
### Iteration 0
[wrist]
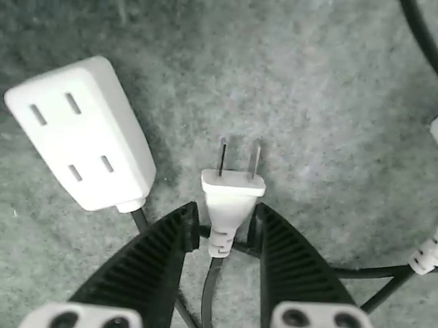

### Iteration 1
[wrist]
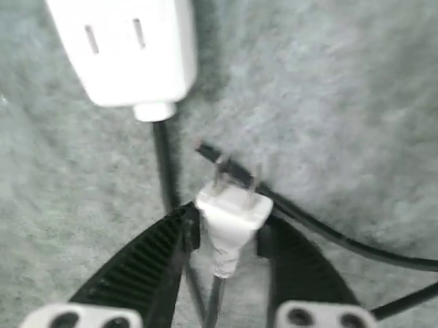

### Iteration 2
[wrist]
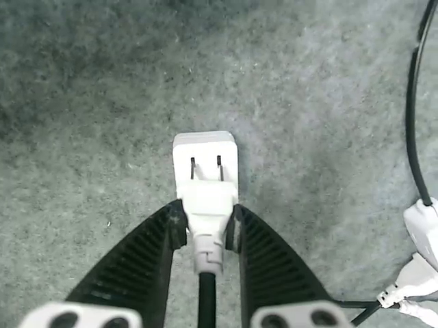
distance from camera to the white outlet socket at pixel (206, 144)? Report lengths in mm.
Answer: 140 millimetres
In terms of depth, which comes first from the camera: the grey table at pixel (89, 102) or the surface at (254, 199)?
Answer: the grey table at pixel (89, 102)
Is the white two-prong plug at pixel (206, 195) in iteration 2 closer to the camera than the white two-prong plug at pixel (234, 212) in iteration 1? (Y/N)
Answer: N
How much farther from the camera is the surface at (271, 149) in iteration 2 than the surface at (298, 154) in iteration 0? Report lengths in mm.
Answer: 44 millimetres
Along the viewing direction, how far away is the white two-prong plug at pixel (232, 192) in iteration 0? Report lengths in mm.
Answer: 116 millimetres
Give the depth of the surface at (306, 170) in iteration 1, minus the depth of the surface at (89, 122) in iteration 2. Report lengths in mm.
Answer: -46 millimetres
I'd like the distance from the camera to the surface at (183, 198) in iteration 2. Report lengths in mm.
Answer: 130 millimetres
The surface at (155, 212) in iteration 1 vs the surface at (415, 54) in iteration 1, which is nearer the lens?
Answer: the surface at (415, 54) in iteration 1
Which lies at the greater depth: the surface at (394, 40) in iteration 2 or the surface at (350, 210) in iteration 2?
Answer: the surface at (350, 210) in iteration 2
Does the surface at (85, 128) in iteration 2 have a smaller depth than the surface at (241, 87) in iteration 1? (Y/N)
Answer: N
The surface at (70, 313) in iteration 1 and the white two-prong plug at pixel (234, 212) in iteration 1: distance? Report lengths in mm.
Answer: 55 millimetres
